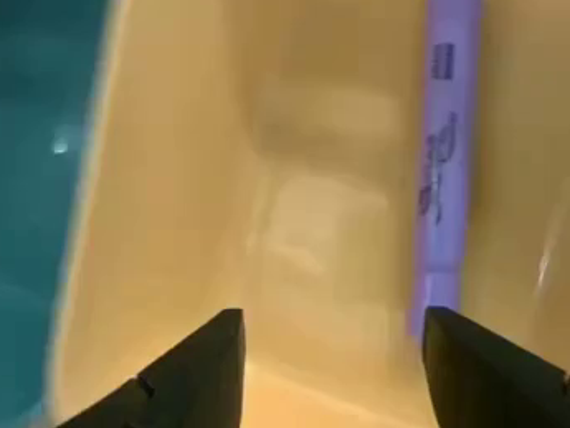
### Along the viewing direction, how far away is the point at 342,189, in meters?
Around 0.199 meters.

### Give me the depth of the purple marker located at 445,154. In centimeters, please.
Around 17.8 centimeters.

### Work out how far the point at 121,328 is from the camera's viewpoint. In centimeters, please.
16.3 centimeters, roughly.

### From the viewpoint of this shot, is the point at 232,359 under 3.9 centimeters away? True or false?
False.

